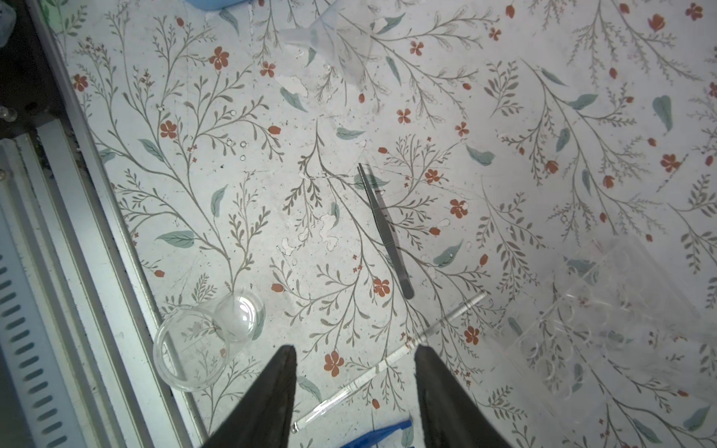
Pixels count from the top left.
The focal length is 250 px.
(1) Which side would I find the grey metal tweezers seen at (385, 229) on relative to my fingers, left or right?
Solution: right
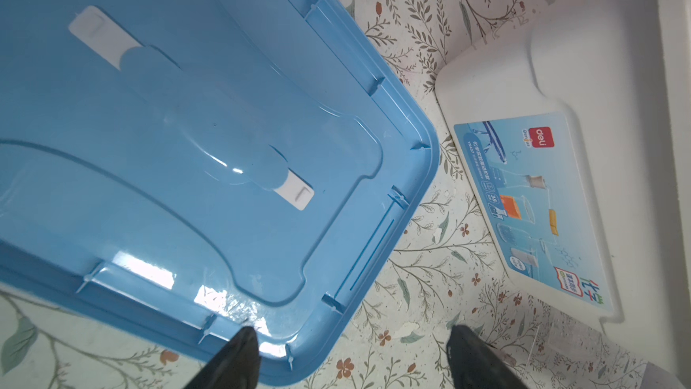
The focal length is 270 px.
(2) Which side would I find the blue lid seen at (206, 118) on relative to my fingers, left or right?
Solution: left
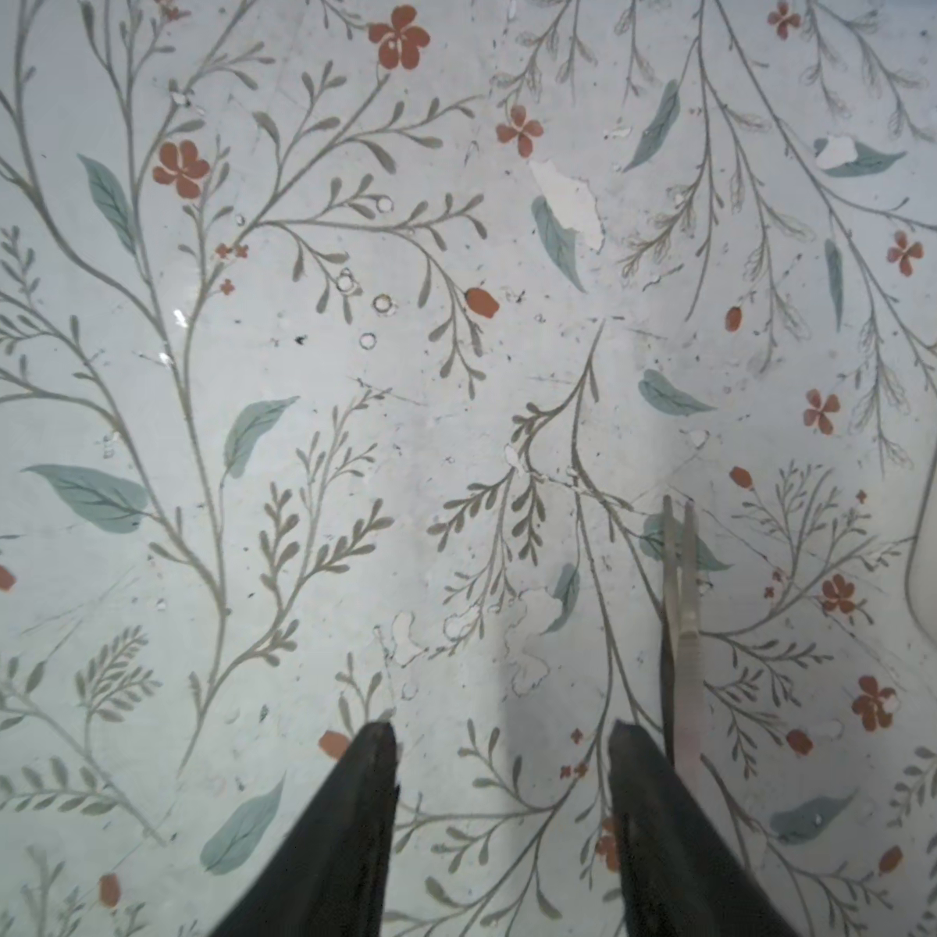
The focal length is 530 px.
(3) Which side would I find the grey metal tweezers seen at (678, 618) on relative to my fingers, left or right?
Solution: right
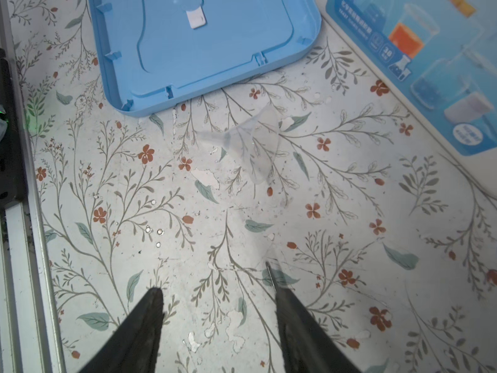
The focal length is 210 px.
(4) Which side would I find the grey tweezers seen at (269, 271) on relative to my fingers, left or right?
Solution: right
